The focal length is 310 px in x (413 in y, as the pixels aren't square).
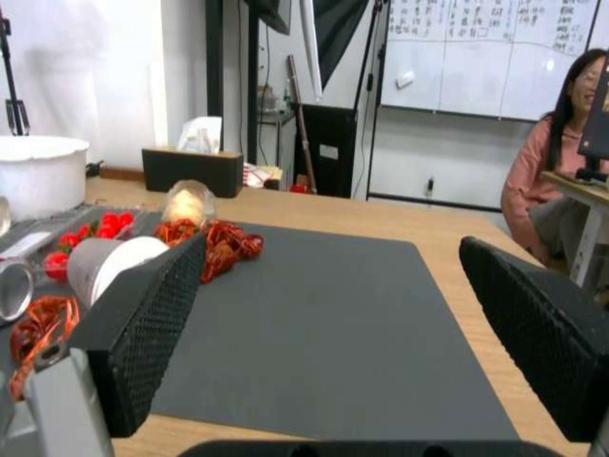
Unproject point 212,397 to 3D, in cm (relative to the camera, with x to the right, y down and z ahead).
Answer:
(-8.2, 10.9, 26.8)

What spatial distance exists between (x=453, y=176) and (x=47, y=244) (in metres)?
3.005

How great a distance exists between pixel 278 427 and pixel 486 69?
2695mm

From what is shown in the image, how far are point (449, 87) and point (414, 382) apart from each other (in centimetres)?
248.5

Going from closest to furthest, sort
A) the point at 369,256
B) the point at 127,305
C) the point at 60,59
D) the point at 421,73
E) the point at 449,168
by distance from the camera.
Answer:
the point at 127,305 → the point at 369,256 → the point at 60,59 → the point at 421,73 → the point at 449,168

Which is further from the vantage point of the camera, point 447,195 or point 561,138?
point 447,195

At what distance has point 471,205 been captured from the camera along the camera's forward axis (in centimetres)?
283.4

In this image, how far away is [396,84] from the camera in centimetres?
240.3

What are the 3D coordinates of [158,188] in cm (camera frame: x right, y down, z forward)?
(-35.7, -7.6, 74.8)

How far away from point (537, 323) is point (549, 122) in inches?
76.50

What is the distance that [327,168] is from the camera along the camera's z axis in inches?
111.20

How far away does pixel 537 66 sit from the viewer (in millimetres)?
2280

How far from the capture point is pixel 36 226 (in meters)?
0.515

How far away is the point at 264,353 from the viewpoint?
316 mm

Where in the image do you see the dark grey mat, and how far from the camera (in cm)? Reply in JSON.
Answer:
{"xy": [330, 330], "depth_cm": 35.4}

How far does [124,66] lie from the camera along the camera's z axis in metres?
0.747

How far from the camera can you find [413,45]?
232.0 cm

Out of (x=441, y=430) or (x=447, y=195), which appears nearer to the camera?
(x=441, y=430)
